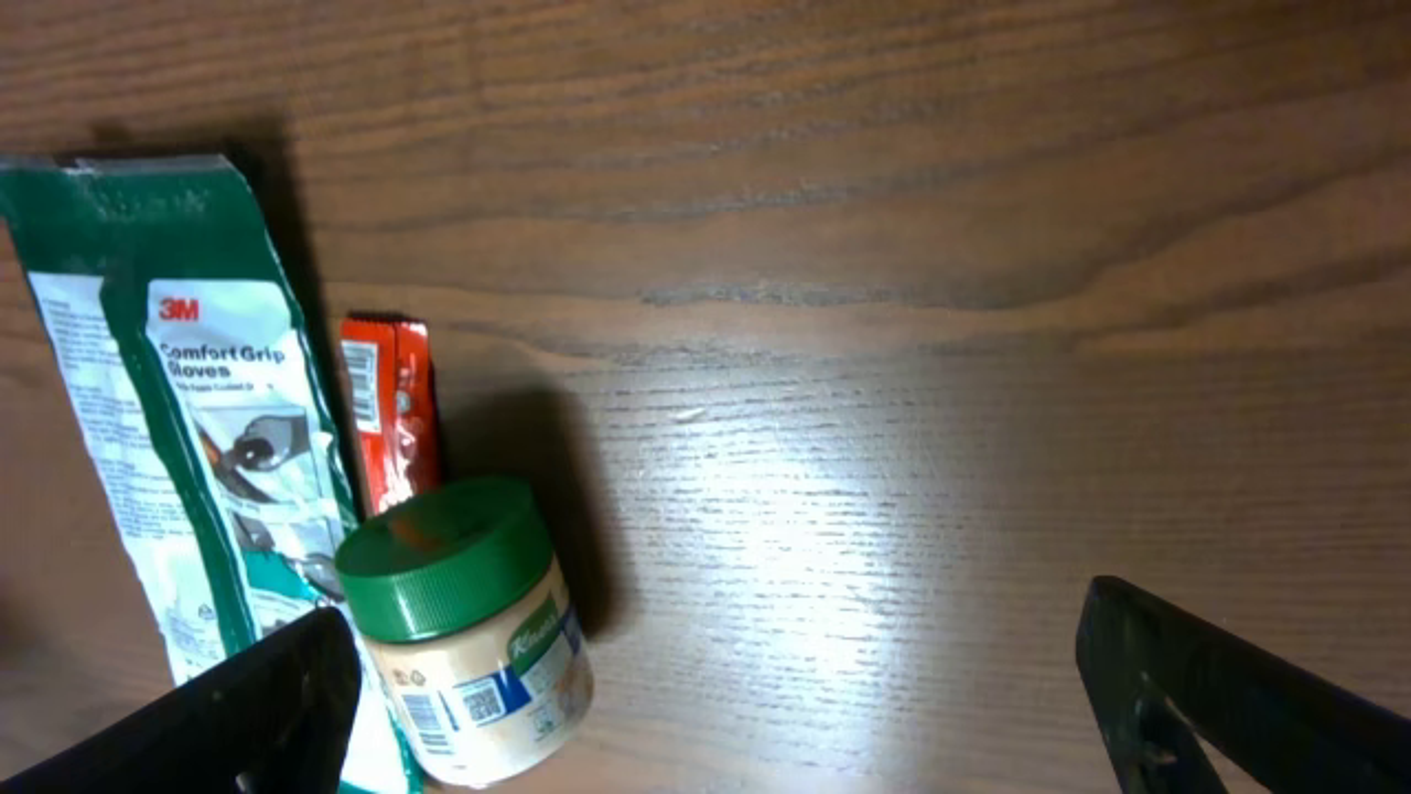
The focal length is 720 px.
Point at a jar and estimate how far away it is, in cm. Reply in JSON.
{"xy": [448, 565], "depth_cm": 21.1}
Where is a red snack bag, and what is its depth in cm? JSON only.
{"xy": [384, 342], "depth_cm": 25.2}
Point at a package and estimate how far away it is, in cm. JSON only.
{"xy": [164, 298], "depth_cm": 25.7}
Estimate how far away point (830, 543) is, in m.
0.238
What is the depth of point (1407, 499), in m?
0.188
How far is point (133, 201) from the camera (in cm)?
24.7
